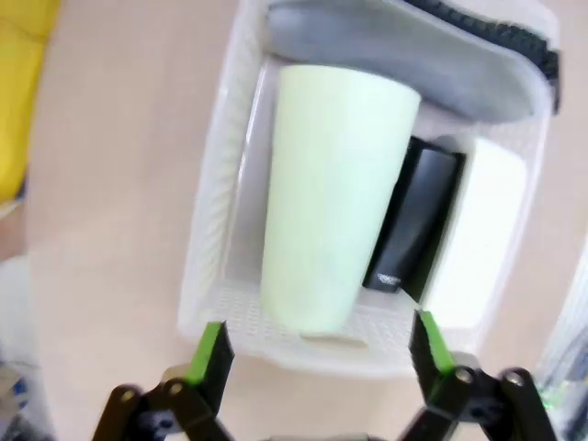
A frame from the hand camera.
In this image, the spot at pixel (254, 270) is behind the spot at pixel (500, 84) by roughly 0.09 meters.
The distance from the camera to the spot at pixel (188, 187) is 0.25 meters.
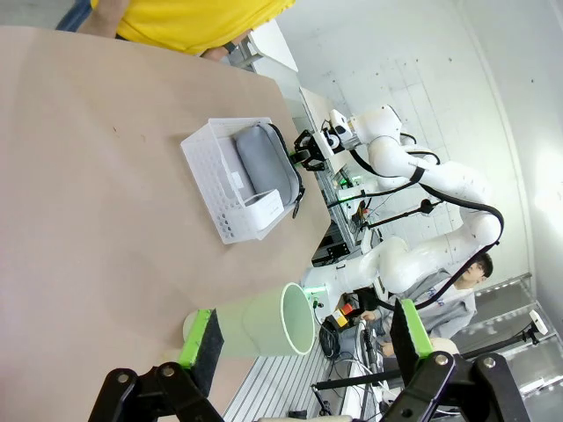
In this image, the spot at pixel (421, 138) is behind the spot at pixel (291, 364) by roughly 2.33 meters.
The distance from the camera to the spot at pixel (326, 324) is 1.21 meters.
